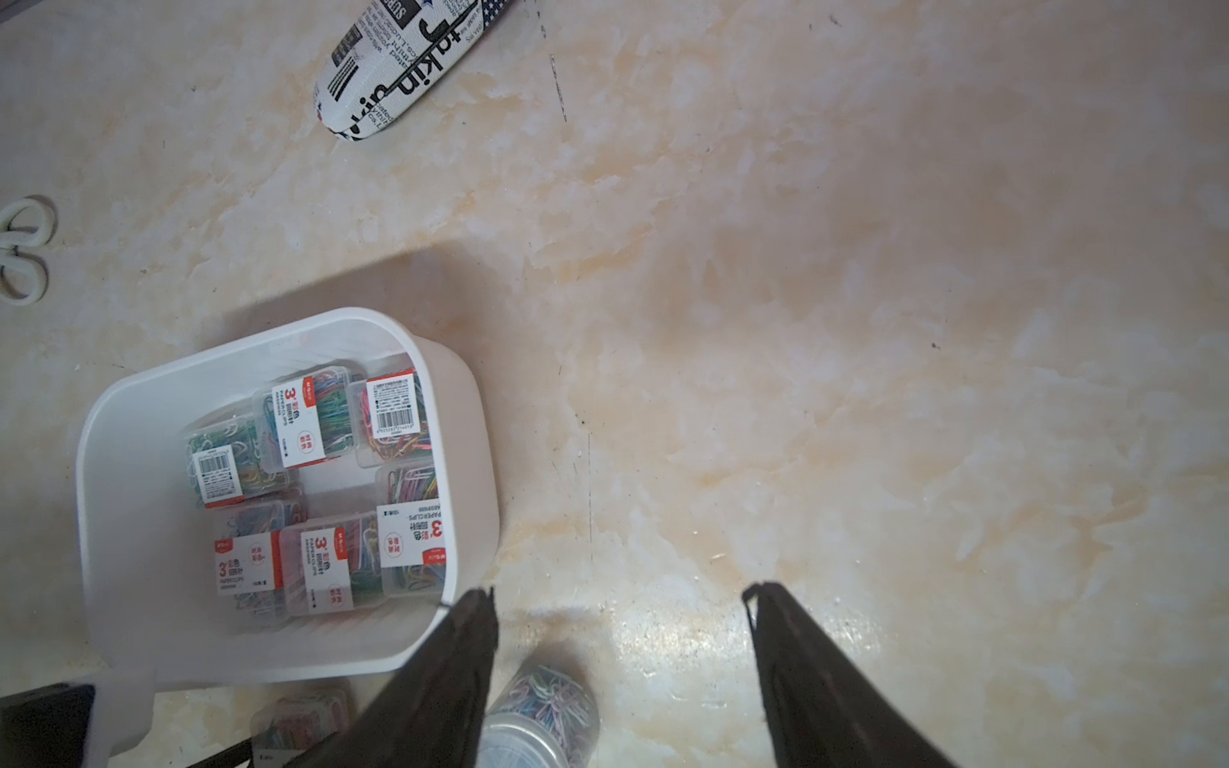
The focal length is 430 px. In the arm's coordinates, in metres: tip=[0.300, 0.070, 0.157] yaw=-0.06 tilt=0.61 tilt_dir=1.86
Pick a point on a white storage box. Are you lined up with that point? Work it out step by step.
White storage box: pixel (147, 532)
Spot straight below the gripper: (682, 506)
Offset right in the picture ~ -0.345 m
Offset up in the picture ~ -0.027 m
Picture right, in the arm's axes = (cos(yaw), sin(yaw)) = (cos(-0.06), sin(-0.06)) = (0.998, -0.060)
Picture up, in the arm's axes = (-sin(yaw), cos(yaw)) = (0.060, 0.998)
Move = offset right * picture right + offset up * picture up = -0.345 * (0.998, -0.060) + (-0.027) * (0.060, 0.998) = (-0.346, -0.006) m
Goal = tip + move = (0.300, 0.070) + (-0.346, -0.006) = (-0.046, 0.064) m
Distance to move = sqrt((-0.346)**2 + (-0.006)**2) = 0.346 m
Lined up (within 0.02 m)? 0.346 >= 0.02, so no
